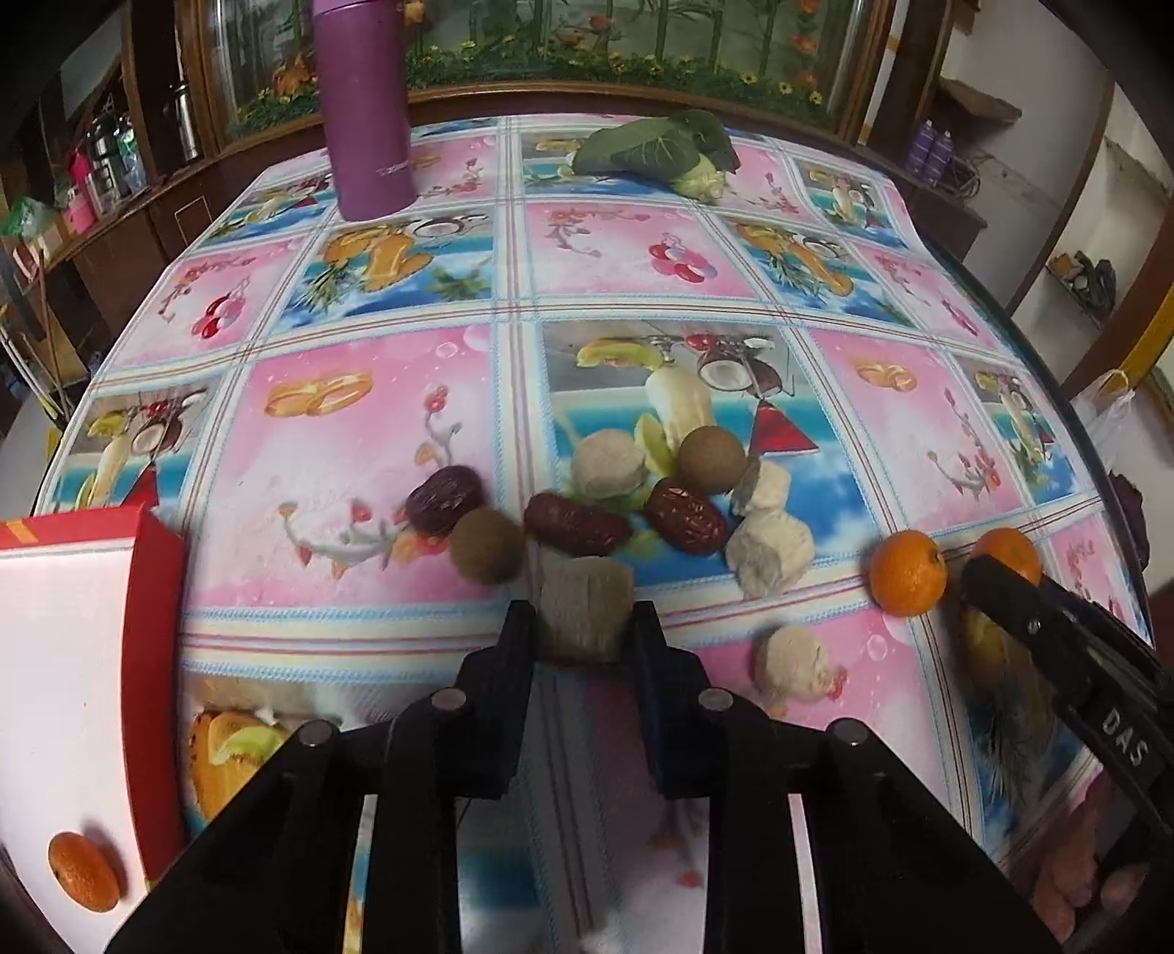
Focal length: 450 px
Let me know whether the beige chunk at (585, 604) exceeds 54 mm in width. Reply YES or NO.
NO
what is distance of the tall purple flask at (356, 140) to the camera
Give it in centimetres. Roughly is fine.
approx. 20 cm
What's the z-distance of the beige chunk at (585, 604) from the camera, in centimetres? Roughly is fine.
approx. 11 cm
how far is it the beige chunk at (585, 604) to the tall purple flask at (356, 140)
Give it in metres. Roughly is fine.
approx. 0.32 m
